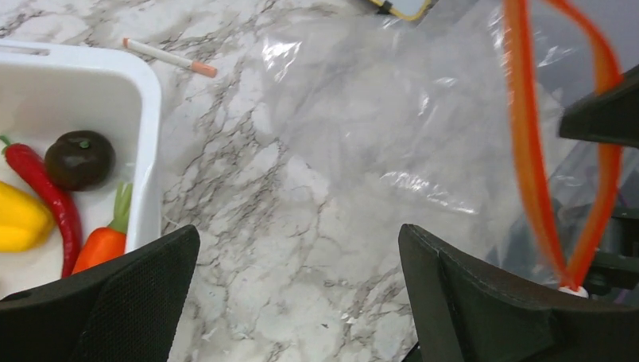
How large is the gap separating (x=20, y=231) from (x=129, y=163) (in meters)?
0.120

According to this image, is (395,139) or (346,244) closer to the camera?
(346,244)

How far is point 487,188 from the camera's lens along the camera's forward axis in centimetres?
49.1

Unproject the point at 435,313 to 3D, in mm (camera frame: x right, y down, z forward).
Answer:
(36, 42, 108)

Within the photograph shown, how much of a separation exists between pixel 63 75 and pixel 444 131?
454mm

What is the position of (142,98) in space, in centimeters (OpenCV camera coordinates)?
(-14.5, -6.8, 28.1)

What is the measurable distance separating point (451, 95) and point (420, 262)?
467mm

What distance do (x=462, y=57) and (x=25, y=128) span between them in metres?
0.593

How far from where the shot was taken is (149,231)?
0.873 feet

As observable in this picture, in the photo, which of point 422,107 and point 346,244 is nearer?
point 346,244

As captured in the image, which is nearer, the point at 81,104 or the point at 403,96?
the point at 81,104

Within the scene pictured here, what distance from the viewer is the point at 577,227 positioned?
0.353 m

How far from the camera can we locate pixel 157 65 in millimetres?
450

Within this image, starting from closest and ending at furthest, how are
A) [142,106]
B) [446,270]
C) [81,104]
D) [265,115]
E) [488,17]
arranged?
1. [446,270]
2. [142,106]
3. [81,104]
4. [265,115]
5. [488,17]

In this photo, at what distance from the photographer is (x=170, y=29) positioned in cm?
47.0

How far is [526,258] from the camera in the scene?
0.462m

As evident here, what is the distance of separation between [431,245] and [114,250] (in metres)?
0.335

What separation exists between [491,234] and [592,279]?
139mm

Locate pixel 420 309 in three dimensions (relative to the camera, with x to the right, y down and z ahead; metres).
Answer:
(0.036, 0.045, 0.121)

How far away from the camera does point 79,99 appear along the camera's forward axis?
315mm

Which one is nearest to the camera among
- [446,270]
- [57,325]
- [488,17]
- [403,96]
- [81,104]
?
[57,325]

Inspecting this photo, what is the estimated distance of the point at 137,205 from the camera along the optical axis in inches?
10.03

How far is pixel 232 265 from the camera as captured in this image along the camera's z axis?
15.46 inches
